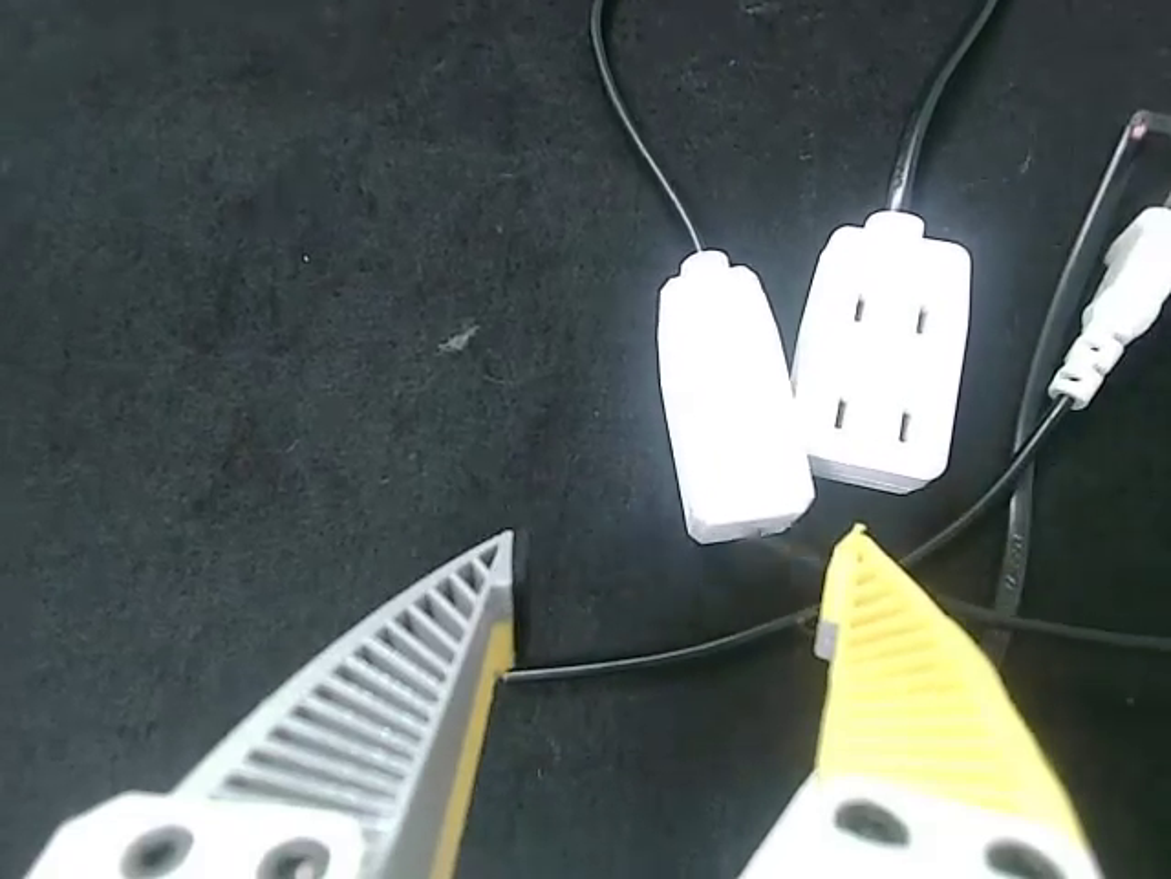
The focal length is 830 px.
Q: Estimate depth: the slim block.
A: 145 mm
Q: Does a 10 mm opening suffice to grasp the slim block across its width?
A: no
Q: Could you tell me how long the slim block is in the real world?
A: 57 mm
